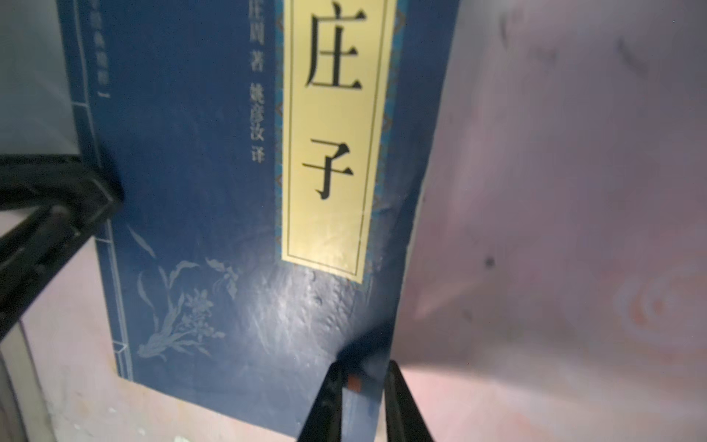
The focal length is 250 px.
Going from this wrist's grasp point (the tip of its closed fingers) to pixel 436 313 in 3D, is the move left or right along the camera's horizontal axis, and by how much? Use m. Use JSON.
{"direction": "right", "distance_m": 0.026}

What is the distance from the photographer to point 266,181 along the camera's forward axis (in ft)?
0.262

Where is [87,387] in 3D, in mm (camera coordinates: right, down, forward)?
(-169, 97, 158)

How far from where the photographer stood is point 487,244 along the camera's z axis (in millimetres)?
82

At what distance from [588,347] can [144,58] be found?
16.8cm

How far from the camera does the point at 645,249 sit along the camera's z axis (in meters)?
0.072

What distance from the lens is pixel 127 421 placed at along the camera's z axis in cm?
15.7

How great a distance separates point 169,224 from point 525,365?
13.9 centimetres

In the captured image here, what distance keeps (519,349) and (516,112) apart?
0.075 m

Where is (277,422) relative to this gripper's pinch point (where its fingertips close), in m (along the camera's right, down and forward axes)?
(-0.041, 0.038, 0.025)

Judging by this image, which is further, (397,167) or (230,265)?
(230,265)

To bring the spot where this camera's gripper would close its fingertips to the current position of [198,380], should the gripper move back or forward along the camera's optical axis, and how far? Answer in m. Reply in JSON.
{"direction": "forward", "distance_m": 0.027}

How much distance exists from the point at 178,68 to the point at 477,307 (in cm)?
12.2

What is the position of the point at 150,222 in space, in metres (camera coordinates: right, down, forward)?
(-0.077, -0.001, 0.095)

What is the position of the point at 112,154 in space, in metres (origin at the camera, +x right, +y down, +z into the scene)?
(-0.088, -0.024, 0.090)

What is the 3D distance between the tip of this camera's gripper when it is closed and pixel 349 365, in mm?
6

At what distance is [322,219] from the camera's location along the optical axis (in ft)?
0.263

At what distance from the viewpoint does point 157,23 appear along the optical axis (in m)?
0.074

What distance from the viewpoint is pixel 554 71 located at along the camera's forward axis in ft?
0.219

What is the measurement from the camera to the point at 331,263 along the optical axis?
85mm

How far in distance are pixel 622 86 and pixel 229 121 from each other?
10.9 cm

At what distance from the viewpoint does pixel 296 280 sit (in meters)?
0.090

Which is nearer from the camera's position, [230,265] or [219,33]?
[219,33]

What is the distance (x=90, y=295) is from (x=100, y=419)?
0.095 m

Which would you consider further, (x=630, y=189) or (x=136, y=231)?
(x=136, y=231)
